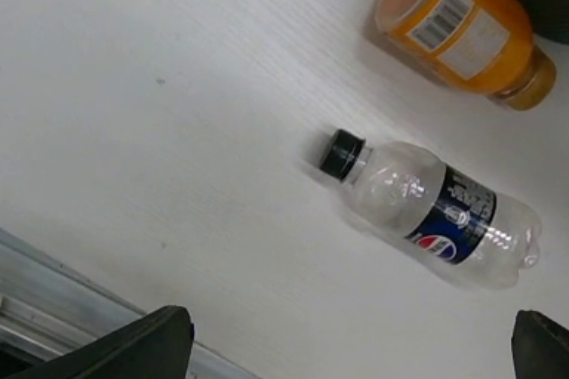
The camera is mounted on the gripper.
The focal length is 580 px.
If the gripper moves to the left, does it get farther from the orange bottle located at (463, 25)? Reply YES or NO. YES
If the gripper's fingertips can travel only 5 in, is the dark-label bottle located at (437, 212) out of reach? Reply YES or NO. YES
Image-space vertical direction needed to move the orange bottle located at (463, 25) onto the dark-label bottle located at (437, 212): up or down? down
